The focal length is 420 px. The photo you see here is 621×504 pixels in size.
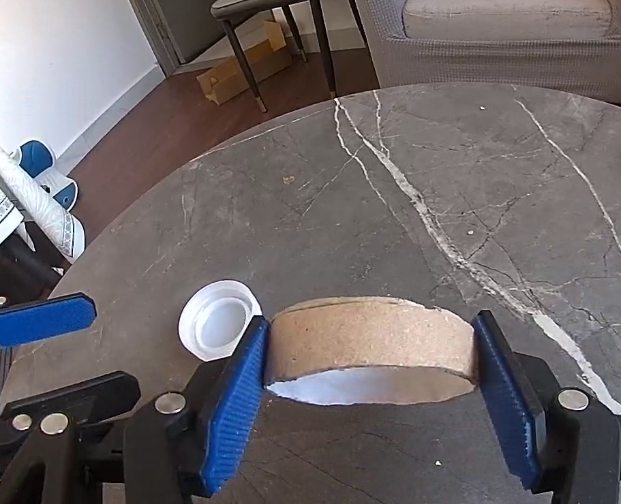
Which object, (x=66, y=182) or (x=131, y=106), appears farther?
(x=131, y=106)

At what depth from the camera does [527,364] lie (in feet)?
0.280

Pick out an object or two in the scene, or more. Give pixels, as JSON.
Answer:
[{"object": "cardboard ring", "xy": [371, 348]}]

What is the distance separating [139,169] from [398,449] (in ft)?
5.211

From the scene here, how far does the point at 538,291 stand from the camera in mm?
151

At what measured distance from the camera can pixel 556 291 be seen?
14.7cm

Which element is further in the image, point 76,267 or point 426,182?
point 76,267

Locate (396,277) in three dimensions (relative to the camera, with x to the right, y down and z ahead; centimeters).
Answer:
(3.7, 1.1, 18.1)

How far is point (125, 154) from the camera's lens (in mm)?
1651

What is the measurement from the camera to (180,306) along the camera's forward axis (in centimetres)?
21.3

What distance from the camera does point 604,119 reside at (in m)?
0.195

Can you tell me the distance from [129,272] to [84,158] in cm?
194.9

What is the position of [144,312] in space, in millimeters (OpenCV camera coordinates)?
(-93, 35, 219)

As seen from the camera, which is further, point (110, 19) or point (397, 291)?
point (110, 19)

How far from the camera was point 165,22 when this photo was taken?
2017mm

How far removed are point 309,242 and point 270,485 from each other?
0.118m

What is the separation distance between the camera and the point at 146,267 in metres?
0.244

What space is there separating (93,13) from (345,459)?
230.5 cm
